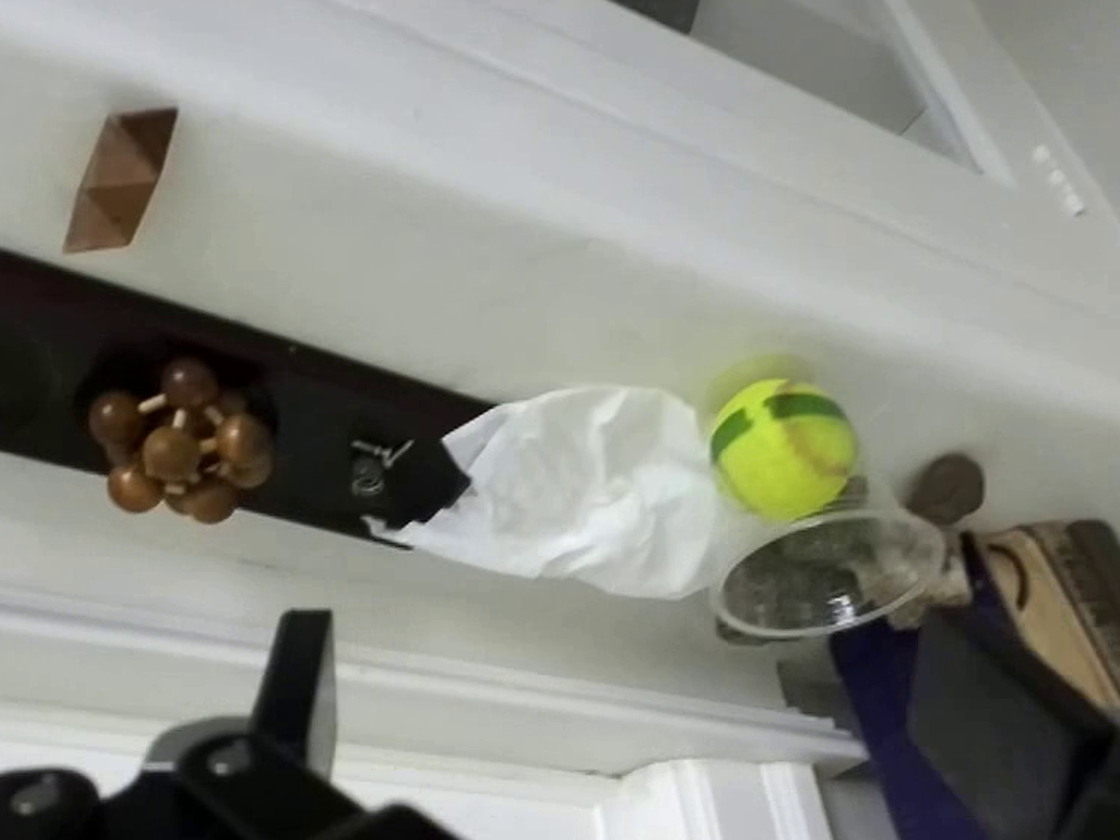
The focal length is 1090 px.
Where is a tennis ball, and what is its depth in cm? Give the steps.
Pixel: (782, 443)
Endpoints: (726, 403), (839, 496)
Size in pixels = √((839 − 726)² + (496 − 403)²) = 146 px
Actual size ≈ 6.5 cm
Depth = focal length × actual size ÷ size in pixels = 1090 × 6.5 ÷ 146 = 48.5 cm
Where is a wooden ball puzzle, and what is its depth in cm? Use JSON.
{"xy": [180, 443], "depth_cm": 44.6}
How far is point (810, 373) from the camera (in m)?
0.517
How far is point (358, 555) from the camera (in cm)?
61.2
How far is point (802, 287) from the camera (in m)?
0.486
